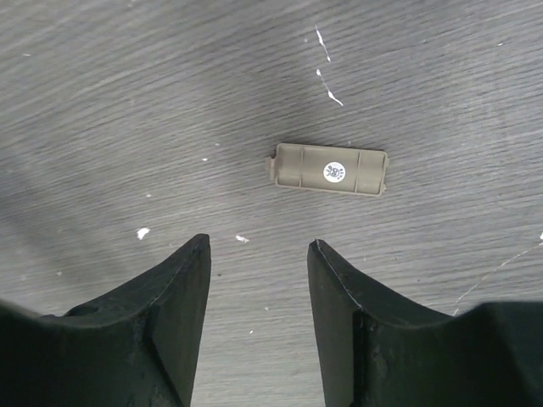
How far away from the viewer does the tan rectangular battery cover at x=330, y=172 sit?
about 19cm
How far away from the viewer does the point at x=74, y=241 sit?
about 25cm
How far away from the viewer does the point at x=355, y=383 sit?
about 7cm
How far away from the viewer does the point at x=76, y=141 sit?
about 22cm
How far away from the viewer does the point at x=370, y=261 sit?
about 21cm
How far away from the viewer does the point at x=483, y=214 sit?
about 19cm
